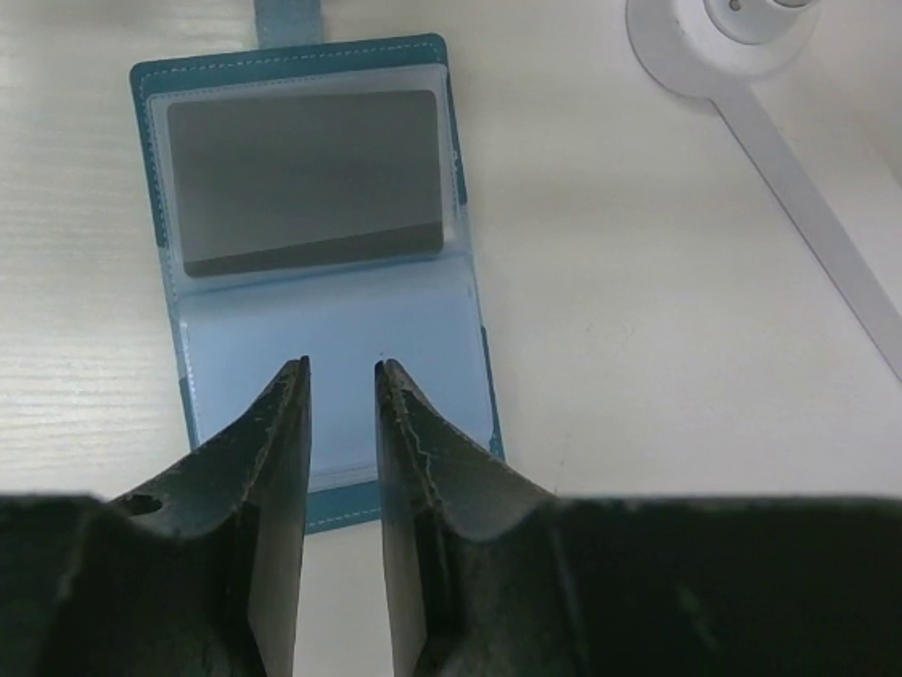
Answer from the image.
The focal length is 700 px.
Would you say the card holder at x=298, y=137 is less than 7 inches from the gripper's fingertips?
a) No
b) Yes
b

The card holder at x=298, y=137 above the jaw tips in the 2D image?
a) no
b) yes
b

